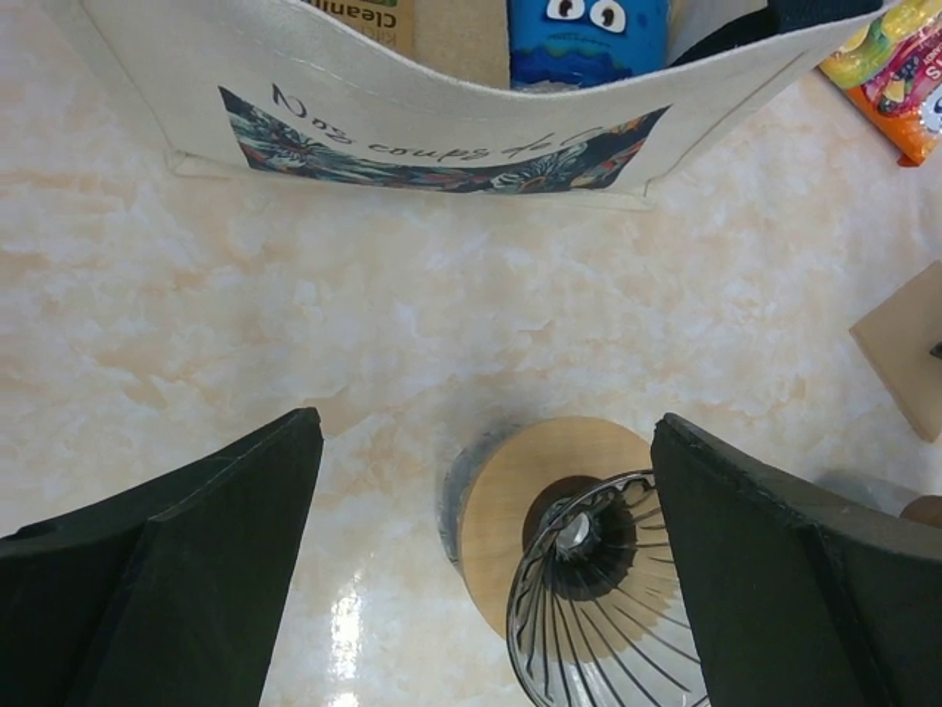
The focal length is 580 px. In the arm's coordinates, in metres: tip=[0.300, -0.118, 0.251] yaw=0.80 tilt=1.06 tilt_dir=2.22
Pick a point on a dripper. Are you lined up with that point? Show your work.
Dripper: pixel (585, 554)
Spot straight below the gripper: (396, 444)
Gap right in the picture ≈ 0.088 m
Gap up in the picture ≈ -0.057 m
Picture right, in the arm's axes = (cos(yaw), sin(yaw)) = (cos(0.80), sin(0.80)) = (0.697, 0.717)
Picture up, in the arm's axes = (-sin(yaw), cos(yaw)) = (-0.717, 0.697)
Move = gap right · picture right + gap up · picture up = 0.088 · (0.697, 0.717) + (-0.057) · (-0.717, 0.697) = (0.102, 0.023) m
New position = tip + move = (0.300, -0.118) + (0.102, 0.023) = (0.402, -0.095) m
Length of the move = √(0.102² + 0.023²) = 0.105 m
Lined up (within 0.02 m)? 0.105 ≥ 0.02, so no
